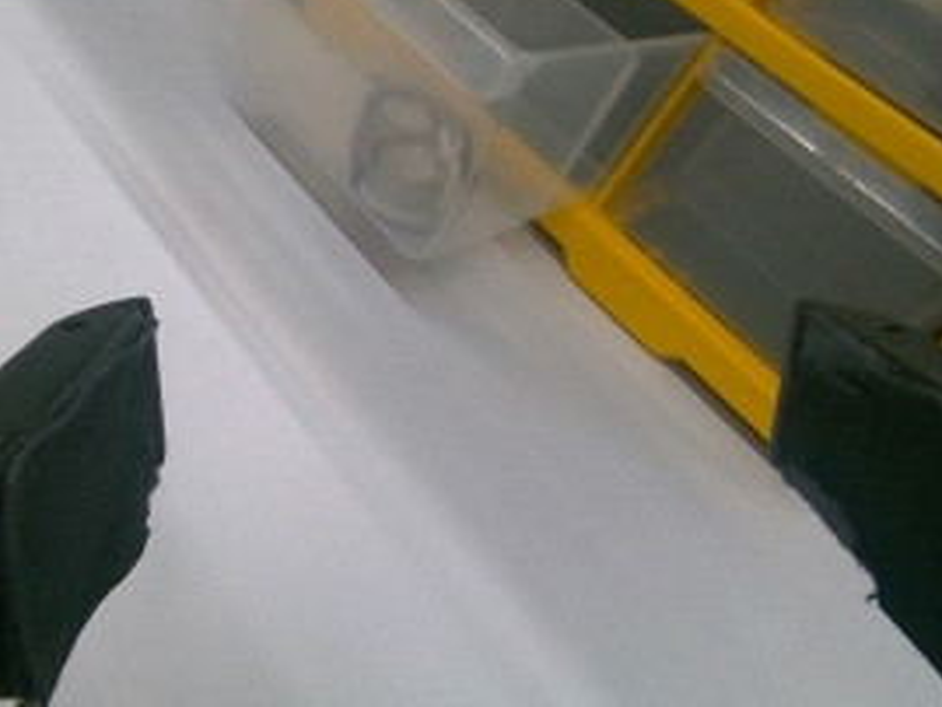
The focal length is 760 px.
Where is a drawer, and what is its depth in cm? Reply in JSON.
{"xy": [765, 208], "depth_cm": 26.8}
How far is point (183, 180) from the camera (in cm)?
26.4
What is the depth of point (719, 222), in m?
0.281
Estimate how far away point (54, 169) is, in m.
0.243
